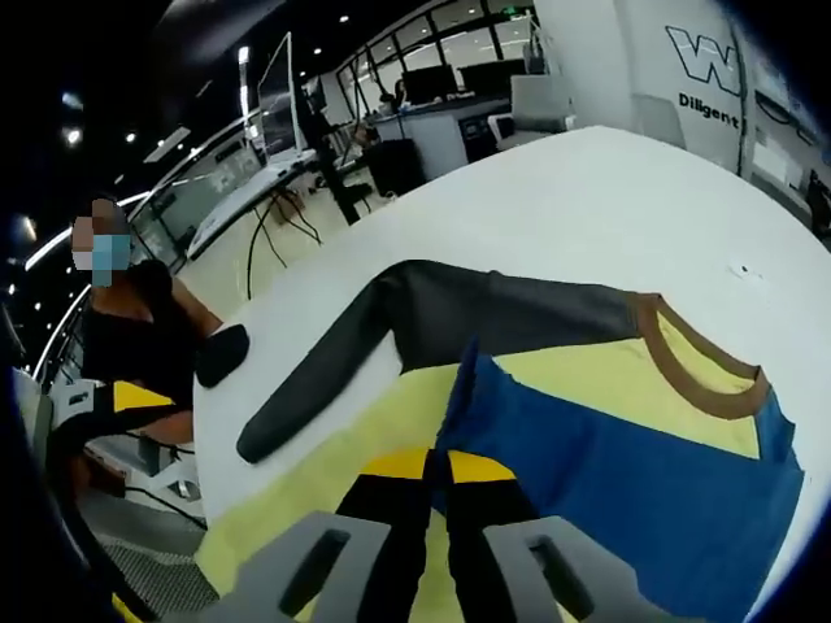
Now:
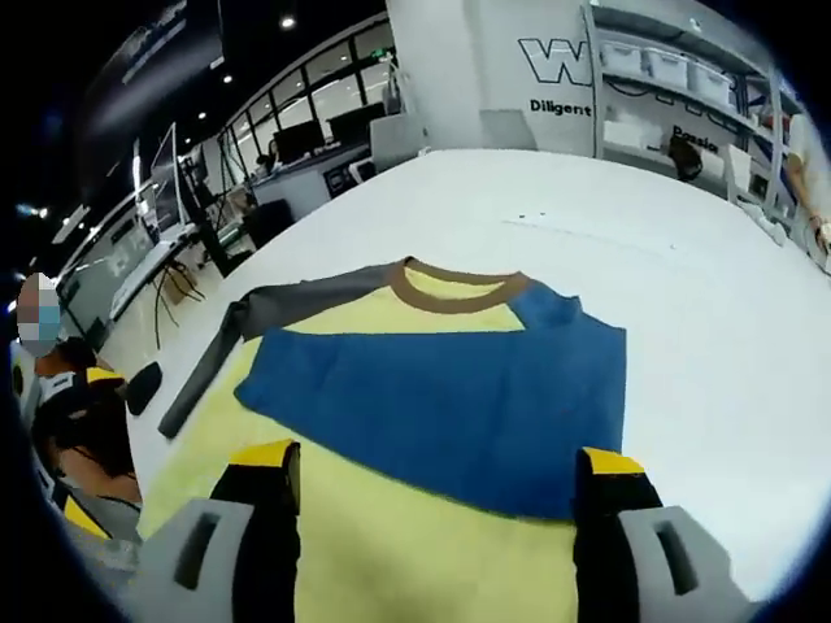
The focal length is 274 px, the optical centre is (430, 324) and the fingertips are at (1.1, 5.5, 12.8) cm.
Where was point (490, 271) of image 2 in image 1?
[737, 355]
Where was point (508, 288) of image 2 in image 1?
[756, 392]
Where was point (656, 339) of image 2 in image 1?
out of view
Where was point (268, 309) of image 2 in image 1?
[437, 305]
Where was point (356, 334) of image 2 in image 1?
[606, 417]
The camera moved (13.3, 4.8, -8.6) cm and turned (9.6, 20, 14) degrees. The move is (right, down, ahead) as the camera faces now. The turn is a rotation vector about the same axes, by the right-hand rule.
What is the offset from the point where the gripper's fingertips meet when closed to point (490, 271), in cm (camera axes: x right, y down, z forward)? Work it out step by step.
In image 1: (737, 355)
Lens distortion: too large to triangulate
Depth: about 27.4 cm
Right of the camera: about 6.2 cm
Down from the camera: about -5.4 cm
From the fingertips = (right, down, depth) - fingertips = (6.2, -5.4, 27.4) - (1.1, 5.5, 12.8) = (5.1, -10.9, 14.6) cm
Would closing now pinch that exact spot? no
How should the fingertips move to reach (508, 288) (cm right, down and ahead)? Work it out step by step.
In image 1: (756, 392)
Lens distortion: too large to triangulate
Depth: about 24.2 cm
Right of the camera: about 7.1 cm
Down from the camera: about -3.3 cm
From the fingertips = (right, down, depth) - fingertips = (7.1, -3.3, 24.2) - (1.1, 5.5, 12.8) = (6.0, -8.8, 11.4) cm
Would closing now pinch that exact spot? no
